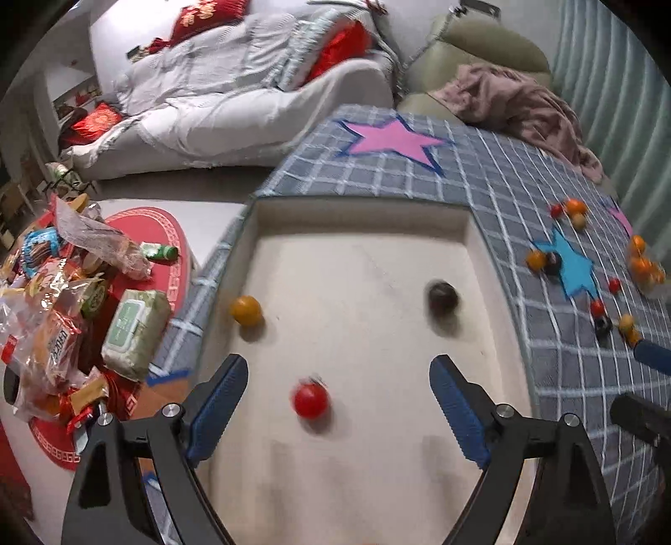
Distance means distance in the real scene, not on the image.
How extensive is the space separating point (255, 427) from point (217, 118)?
1.18 meters

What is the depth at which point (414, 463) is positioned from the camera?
0.418ft

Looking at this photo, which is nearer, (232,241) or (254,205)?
(232,241)

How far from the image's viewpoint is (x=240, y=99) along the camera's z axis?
846mm

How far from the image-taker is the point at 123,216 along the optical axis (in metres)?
0.58

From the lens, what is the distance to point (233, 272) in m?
0.19

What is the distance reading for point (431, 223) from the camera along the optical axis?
230mm

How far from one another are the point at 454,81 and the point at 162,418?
3.570 ft

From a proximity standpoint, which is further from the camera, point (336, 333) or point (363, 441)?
point (336, 333)

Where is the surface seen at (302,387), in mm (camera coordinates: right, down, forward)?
(-21, 58, 140)

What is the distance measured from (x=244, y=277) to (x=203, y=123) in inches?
44.10

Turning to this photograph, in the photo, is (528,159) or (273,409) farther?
(528,159)

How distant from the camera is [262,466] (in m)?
0.13

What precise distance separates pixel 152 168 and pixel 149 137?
248 millimetres

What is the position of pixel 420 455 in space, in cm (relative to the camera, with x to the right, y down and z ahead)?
(5.0, 10.4, 13.0)

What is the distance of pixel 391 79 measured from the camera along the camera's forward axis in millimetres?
705

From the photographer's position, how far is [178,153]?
101.8cm
